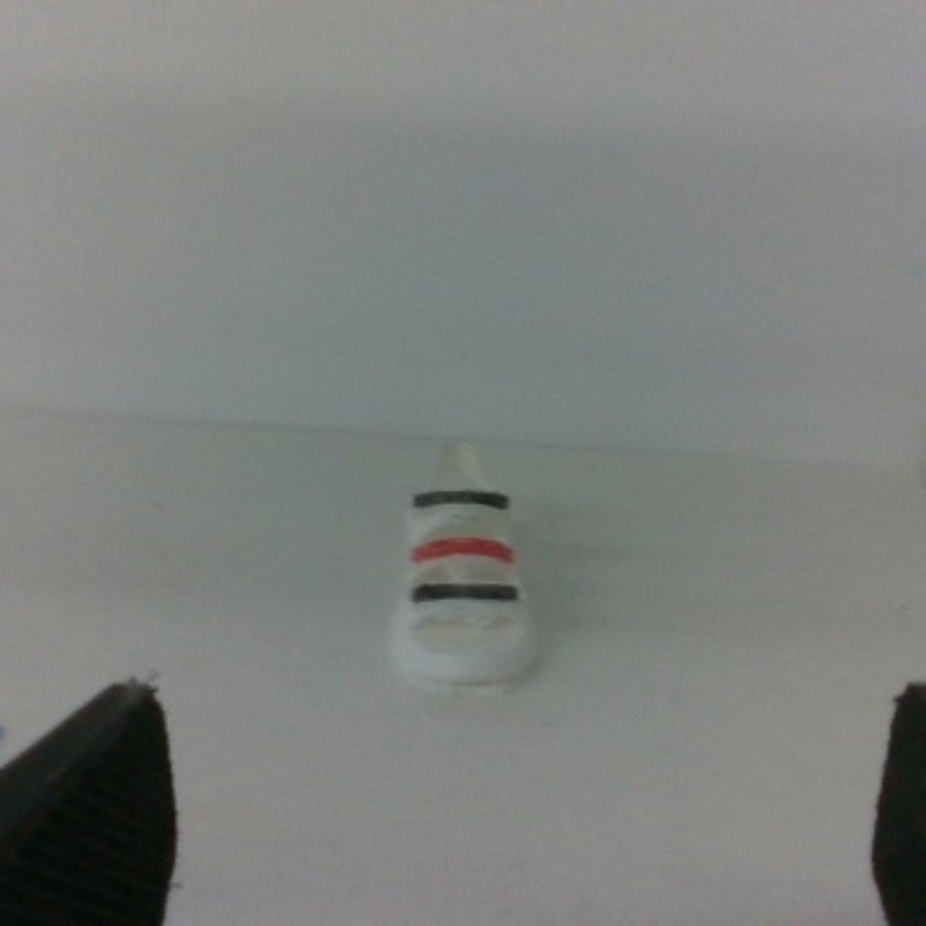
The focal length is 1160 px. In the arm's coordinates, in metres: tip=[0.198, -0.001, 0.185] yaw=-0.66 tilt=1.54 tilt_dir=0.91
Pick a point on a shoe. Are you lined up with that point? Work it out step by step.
Shoe: at (466, 590)
Spot straight below the gripper: below the picture
Gap right in the picture ≈ -0.009 m
Gap up in the picture ≈ 0.292 m
Picture right, in the arm's axes = (cos(yaw), sin(yaw)) = (cos(-0.66), sin(-0.66)) = (0.790, -0.613)
Picture up, in the arm's axes = (-sin(yaw), cos(yaw)) = (0.613, 0.790)
Move = gap right · picture right + gap up · picture up = -0.009 · (0.790, -0.613) + 0.292 · (0.613, 0.790) = (0.172, 0.236) m
Target = tip + move = (0.198, -0.001) + (0.172, 0.236) = (0.370, 0.235) m
Length of the move = √(0.172² + 0.236²) = 0.292 m
Lined up (within 0.02 m)? 0.292 ≥ 0.02, so no
